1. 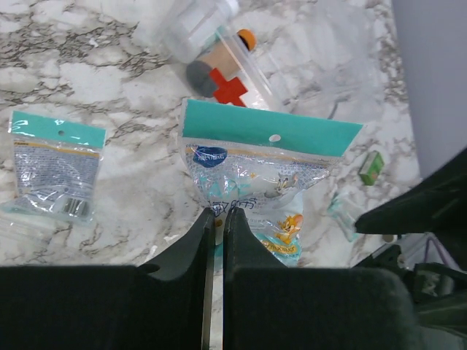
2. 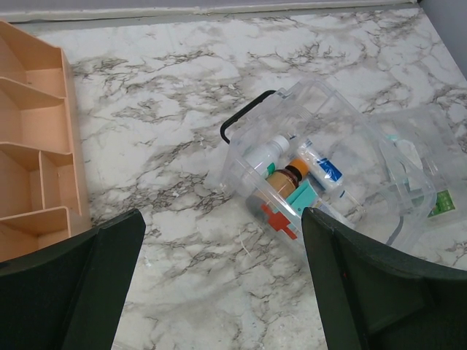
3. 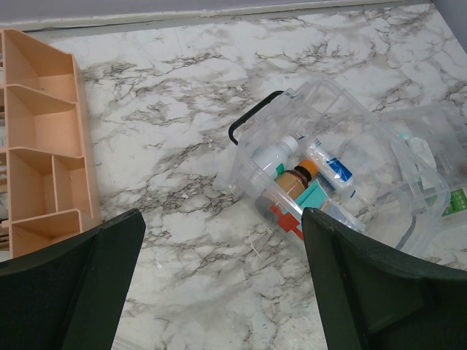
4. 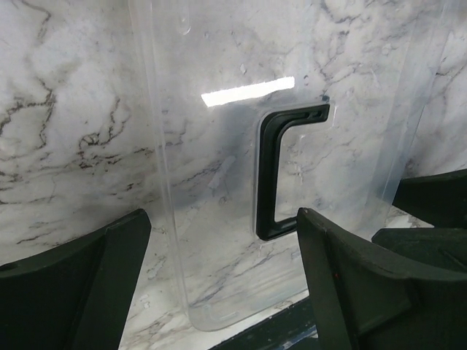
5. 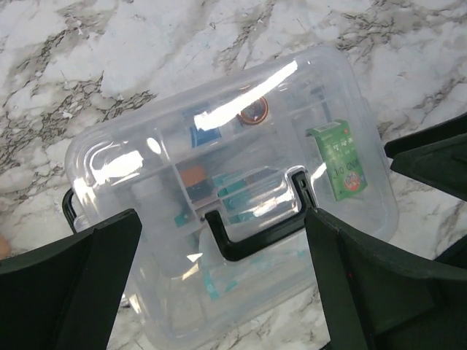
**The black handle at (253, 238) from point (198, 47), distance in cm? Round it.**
23cm

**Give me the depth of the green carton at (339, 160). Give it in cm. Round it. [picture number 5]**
22cm

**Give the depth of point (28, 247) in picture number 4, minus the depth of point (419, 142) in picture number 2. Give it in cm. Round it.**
-38cm

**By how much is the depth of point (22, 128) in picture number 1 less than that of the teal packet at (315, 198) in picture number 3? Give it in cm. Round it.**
14cm

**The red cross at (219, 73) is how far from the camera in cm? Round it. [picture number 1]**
29cm

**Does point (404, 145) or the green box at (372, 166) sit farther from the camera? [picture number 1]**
point (404, 145)

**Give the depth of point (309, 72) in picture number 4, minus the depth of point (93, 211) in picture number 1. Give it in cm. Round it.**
-13cm

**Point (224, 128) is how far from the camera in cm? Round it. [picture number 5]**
20cm

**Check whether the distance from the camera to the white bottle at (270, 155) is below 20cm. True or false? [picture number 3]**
false

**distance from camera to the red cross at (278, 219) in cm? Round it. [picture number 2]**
34cm

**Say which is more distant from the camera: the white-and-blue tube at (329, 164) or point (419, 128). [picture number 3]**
point (419, 128)

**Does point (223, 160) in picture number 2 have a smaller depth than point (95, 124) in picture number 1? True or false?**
false

